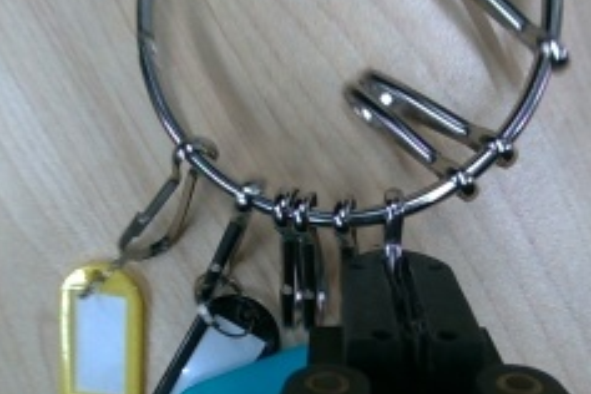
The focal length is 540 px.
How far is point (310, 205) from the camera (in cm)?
12.4
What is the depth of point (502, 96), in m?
0.122
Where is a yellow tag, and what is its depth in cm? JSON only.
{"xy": [103, 317], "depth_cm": 13.5}
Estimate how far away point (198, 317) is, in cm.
13.4
